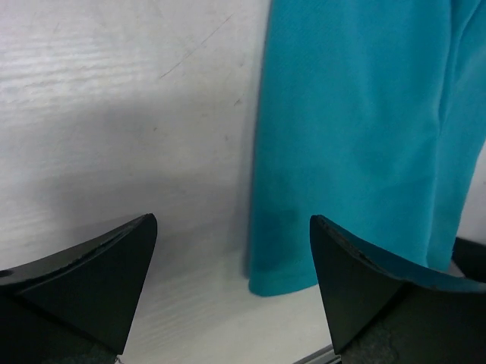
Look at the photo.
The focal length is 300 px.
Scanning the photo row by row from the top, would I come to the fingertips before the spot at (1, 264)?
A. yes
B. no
A
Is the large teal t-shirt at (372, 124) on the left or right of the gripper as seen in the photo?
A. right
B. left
A
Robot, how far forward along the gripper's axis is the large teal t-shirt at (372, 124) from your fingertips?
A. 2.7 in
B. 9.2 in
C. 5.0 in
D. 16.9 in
A
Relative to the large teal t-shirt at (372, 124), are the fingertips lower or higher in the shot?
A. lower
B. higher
A
